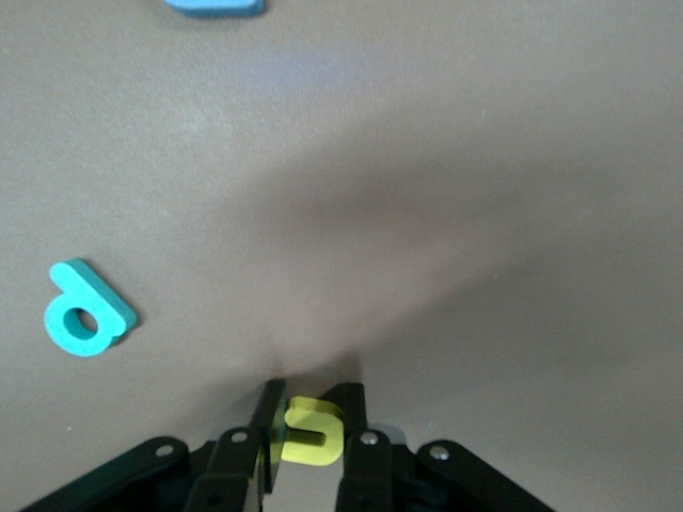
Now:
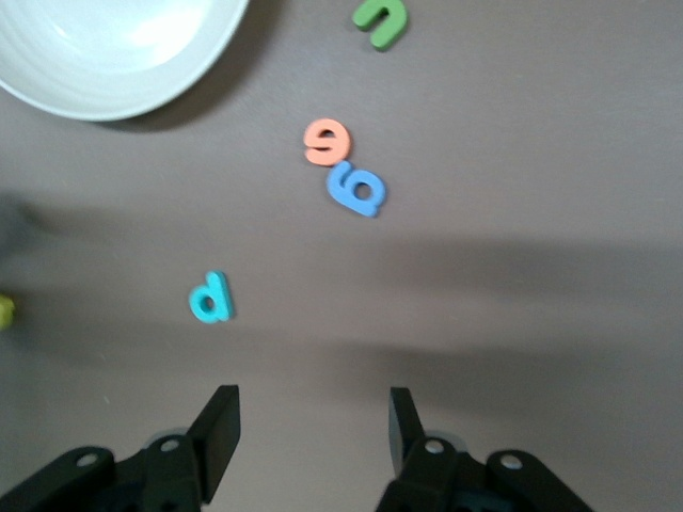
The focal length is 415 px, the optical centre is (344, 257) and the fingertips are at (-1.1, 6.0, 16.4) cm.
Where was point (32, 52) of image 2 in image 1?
out of view
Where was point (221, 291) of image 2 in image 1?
[93, 289]
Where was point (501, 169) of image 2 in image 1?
out of view
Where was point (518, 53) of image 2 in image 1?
out of view
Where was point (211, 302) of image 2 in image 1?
[87, 316]
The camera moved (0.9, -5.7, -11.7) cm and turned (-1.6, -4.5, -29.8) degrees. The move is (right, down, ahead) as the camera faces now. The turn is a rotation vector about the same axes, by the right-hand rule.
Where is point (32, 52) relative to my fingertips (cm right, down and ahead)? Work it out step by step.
Same point in image 1: out of view, so can't triangulate
Depth ≈ 24.4 cm
Right of the camera ≈ -18.6 cm
Down from the camera ≈ -12.2 cm
From the fingertips = (right, down, depth) - fingertips = (-18.6, -12.2, 24.4) - (-1.1, 6.0, 16.4) = (-17.5, -18.2, 8.0) cm
Between the fingers? no
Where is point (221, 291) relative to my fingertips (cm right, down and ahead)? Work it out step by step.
Same point in image 1: (93, 289)
Lens distortion: small
With the camera's turn undone = (93, 289) rotated by (1.6, 4.5, 29.8) degrees = (153, 161)
Shift in y = 161 - 291 = -130 px
Pixels from centre = 161 - 257 = -96 px
Depth = (focal length × move down - pixels from centre × move ahead) / shift = (415 × (-5.7) - (-96) × (-11.7)) / (-130) = (-2365.5 - 1123.2) / (-130) = -3488.7 / (-130) = 26.8 cm
Right of the camera = (x - centre x) × depth / focal length = (221 - 344) × 26.8 / 415 = -7.9 cm
Down from the camera = (y - centre y) × depth / focal length = (291 - 257) × 26.8 / 415 = 2.2 cm
From the fingertips = (right, down, depth) - fingertips = (-7.9, 2.2, 26.8) - (-1.1, 6.0, 16.4) = (-6.8, -3.8, 10.4) cm
Between the fingers? no
